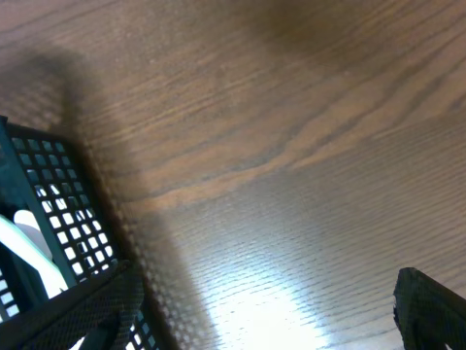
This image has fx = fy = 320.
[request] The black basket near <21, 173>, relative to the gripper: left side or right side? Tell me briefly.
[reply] Looks like left.
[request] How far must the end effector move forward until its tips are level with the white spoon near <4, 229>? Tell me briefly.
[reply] Approximately 15.8 centimeters.
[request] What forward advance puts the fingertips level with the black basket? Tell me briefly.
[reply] Close to 11.3 centimeters.
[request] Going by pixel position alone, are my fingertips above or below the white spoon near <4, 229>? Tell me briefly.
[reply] In the photo, the fingertips are below the white spoon near <4, 229>.
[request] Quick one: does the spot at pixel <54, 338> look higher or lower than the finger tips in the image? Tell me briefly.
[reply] The spot at pixel <54, 338> is lower in the image.
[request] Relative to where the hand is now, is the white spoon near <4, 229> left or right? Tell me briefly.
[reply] Looks like left.
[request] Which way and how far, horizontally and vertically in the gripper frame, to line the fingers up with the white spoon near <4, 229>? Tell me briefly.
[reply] Move 23.4 centimeters left and 9.0 centimeters down.
